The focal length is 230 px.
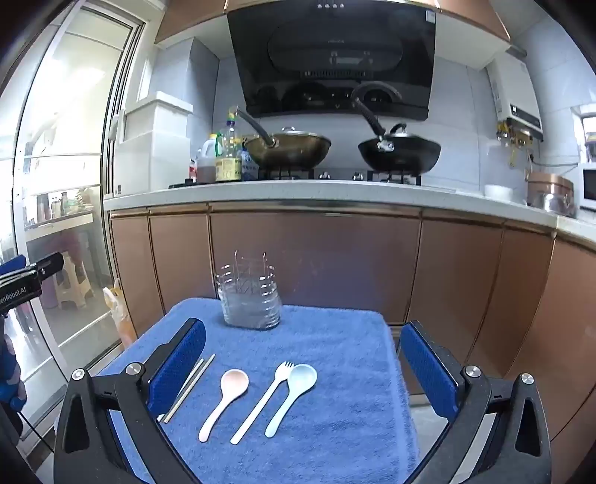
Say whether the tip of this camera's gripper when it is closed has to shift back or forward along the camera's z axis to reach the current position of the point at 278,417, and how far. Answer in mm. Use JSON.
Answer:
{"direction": "forward", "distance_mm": 150}

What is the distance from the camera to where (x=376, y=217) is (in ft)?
1.757

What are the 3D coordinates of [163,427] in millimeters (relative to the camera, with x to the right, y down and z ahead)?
(-214, 268, 225)

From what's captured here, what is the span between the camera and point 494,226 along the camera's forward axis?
1.571 feet

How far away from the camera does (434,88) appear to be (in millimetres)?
825

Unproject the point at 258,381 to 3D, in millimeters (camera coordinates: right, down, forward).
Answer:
(-80, 228, 358)

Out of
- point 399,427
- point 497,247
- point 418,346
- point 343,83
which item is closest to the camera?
point 418,346

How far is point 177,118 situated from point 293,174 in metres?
0.526

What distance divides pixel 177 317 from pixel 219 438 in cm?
39.7

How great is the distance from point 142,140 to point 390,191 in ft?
2.628

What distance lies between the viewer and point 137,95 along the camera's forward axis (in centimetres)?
70.0

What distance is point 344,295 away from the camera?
1.977 feet

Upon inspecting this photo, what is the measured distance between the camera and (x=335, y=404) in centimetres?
30.7

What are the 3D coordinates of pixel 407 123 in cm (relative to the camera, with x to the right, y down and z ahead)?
(51.6, -64.6, 91.7)

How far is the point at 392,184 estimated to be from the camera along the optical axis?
0.511 metres

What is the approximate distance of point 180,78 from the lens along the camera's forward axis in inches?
28.39

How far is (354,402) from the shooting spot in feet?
1.016

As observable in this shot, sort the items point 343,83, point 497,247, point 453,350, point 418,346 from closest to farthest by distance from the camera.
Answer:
point 418,346, point 497,247, point 453,350, point 343,83

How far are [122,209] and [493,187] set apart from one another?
1.622 m

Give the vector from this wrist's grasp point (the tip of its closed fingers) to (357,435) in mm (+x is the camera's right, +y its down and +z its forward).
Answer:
(76, 223, 117)

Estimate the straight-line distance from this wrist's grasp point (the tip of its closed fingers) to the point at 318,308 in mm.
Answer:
505

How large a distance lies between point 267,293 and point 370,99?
964 mm

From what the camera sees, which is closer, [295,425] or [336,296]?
[295,425]

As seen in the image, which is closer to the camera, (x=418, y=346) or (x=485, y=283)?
(x=418, y=346)

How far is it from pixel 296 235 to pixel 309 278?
0.119m

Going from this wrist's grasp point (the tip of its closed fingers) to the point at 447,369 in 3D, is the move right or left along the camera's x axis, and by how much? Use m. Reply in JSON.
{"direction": "right", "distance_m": 0.054}

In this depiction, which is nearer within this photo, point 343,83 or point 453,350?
point 453,350
